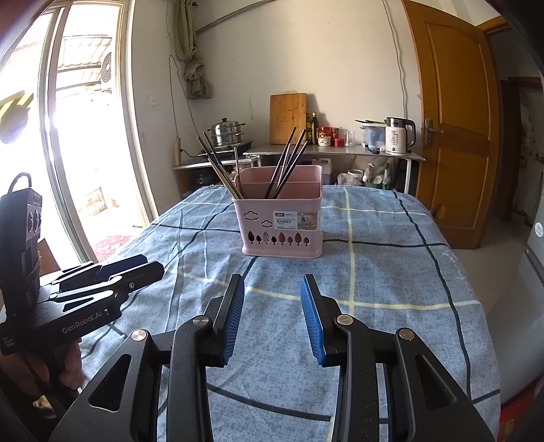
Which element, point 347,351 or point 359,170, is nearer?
point 347,351

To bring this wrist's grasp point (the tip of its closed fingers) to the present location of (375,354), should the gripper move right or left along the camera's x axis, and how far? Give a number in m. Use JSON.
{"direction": "right", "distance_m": 0.040}

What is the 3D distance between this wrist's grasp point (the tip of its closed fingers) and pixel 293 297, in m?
0.17

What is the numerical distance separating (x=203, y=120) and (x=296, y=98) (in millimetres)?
924

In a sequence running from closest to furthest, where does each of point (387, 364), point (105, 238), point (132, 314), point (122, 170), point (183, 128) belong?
point (387, 364)
point (132, 314)
point (122, 170)
point (183, 128)
point (105, 238)

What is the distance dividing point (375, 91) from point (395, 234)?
1.49 meters

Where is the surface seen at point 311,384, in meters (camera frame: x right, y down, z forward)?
(0.042, 0.160, 0.167)

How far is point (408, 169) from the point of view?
1072mm

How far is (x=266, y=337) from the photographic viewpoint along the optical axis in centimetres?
23.0

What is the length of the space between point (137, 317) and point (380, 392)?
340mm

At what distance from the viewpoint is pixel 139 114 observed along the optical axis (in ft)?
3.70

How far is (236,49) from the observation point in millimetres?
1348

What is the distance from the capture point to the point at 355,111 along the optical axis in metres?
1.37

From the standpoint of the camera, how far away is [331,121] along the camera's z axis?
148.3cm

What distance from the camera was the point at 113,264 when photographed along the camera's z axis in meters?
0.16

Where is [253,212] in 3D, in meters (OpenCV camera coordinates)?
(-0.028, -0.026, 0.345)

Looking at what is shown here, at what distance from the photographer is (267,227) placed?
353mm

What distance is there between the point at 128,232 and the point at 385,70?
306.6 cm

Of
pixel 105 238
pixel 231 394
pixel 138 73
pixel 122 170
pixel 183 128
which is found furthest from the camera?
pixel 105 238

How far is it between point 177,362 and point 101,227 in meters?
3.45

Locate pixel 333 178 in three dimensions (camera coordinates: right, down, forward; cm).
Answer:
(51.0, -40.4, 162.2)

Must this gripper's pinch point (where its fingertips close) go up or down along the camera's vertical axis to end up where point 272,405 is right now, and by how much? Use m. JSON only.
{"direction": "down", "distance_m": 0.138}

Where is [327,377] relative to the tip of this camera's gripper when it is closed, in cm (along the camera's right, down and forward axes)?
(5.8, 11.9, 4.3)

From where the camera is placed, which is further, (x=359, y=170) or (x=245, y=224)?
(x=359, y=170)

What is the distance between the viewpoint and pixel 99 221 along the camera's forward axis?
2.66 metres

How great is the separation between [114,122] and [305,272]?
1.73 metres

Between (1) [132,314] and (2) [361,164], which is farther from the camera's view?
(2) [361,164]
